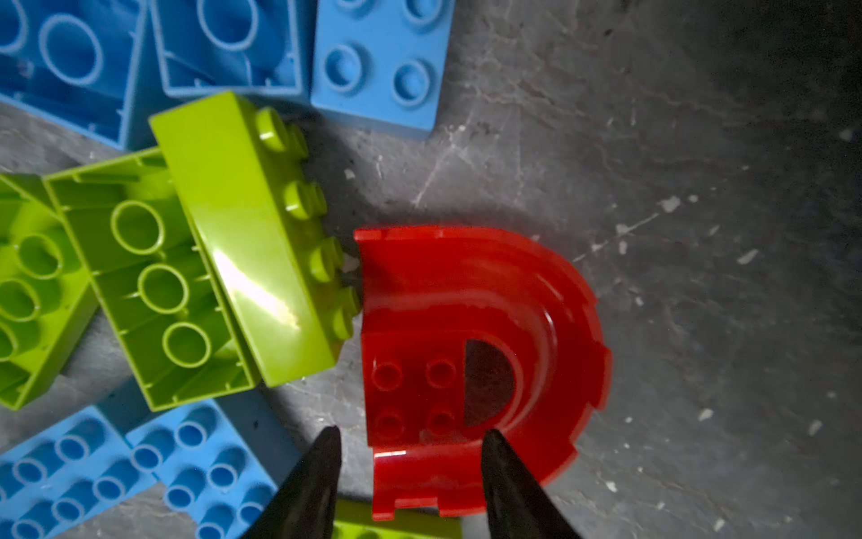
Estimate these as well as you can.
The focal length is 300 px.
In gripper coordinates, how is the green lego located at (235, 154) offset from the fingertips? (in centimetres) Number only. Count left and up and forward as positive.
(3.8, 7.9, 0.8)
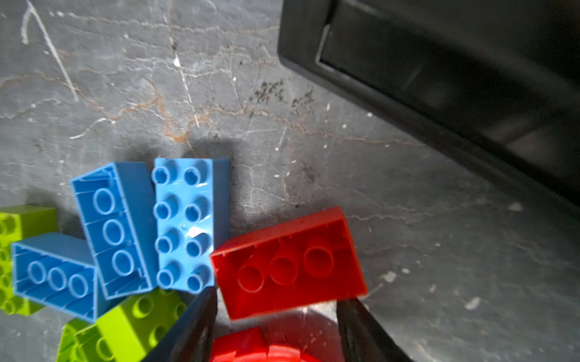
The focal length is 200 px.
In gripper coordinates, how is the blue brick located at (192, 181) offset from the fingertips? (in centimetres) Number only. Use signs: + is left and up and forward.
(4.0, 4.3, 2.6)
